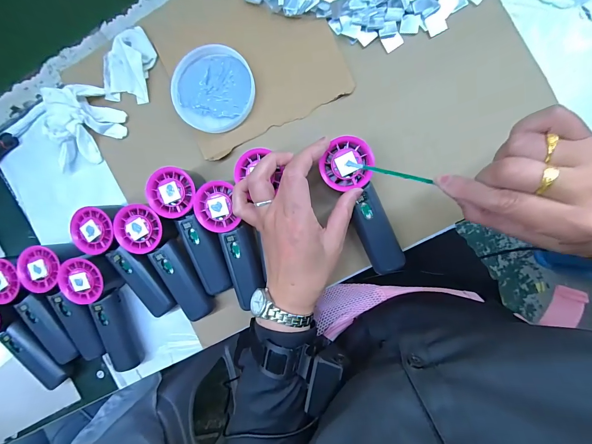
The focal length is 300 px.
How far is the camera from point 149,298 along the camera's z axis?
0.371 metres

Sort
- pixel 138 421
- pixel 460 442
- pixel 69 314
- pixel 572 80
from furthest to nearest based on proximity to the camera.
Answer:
1. pixel 138 421
2. pixel 69 314
3. pixel 572 80
4. pixel 460 442

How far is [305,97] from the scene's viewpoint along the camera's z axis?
0.366 metres

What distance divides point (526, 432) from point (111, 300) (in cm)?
42.1

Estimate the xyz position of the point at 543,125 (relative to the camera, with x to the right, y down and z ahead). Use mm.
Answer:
(169, -66, 202)

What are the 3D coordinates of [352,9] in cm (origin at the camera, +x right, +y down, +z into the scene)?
(6.5, -24.3, 33.8)

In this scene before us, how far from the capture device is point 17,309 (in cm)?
37.4

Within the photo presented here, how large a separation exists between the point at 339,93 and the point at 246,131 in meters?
0.122

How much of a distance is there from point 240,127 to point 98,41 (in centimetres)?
22.8

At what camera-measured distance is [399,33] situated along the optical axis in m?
0.344

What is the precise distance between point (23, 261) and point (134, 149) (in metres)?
0.190

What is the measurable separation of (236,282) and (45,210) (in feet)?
1.006

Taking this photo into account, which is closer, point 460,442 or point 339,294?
point 460,442

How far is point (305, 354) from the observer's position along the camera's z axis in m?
0.293

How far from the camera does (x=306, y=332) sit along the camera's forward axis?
298 millimetres

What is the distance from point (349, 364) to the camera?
27.8 centimetres

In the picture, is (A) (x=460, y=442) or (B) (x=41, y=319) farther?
(B) (x=41, y=319)

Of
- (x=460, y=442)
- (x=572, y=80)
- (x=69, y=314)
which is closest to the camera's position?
(x=460, y=442)

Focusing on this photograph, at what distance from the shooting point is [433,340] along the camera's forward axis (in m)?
0.227

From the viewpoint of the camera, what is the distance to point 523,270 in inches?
39.94

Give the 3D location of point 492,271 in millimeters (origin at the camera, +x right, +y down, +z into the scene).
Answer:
(683, 173, 1030)

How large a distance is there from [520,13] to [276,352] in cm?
45.1
